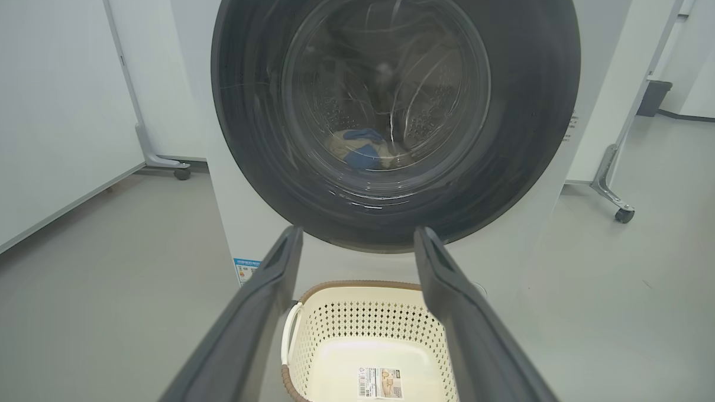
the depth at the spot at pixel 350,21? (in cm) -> It's 39.9 cm away.
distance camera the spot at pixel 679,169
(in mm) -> It's 1448 mm away.
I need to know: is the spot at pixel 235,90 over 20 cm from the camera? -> yep
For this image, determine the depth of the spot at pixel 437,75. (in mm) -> I'd say 437 mm.
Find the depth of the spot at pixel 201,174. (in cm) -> 133.7 cm from the camera.
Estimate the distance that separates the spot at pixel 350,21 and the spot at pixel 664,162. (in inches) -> About 80.7 in.
